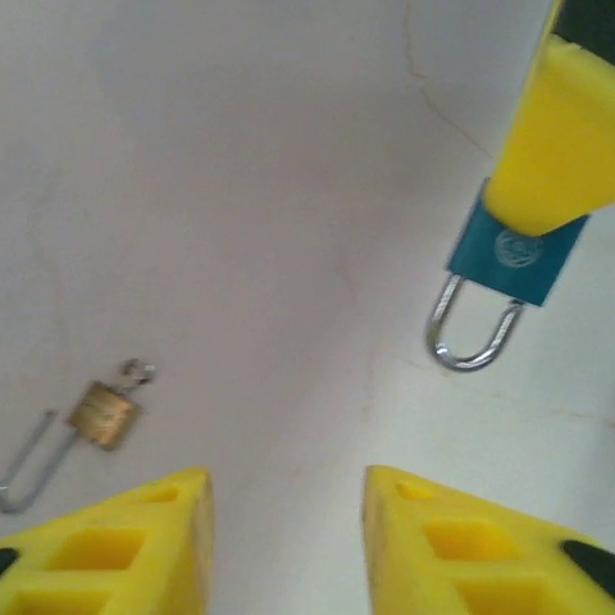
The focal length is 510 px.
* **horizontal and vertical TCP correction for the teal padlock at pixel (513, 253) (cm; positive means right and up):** +5.3, +3.2
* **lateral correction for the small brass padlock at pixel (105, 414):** left
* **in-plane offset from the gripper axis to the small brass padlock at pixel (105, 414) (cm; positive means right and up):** -8.9, -8.5
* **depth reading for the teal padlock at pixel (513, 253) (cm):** 11.8
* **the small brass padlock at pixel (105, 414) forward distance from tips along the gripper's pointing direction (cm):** 13.3
